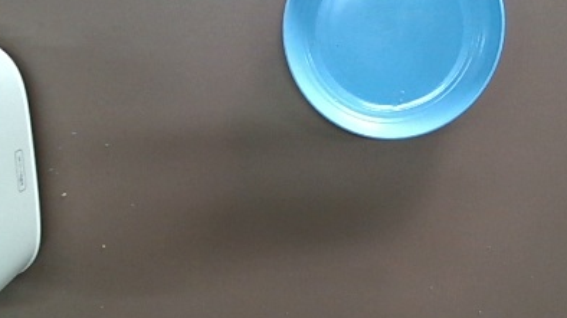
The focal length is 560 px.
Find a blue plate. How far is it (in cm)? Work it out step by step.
Pixel: (395, 28)
Endpoints: (284, 25), (504, 25)
Span in the image = 504 − 284 = 220 px
Physical span ≈ 19.6 cm
Depth = focal length × physical span ÷ span in the image = 560 × 19.6 ÷ 220 = 49.9 cm
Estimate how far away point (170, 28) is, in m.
0.51
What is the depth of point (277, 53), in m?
0.52
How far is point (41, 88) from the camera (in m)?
0.52
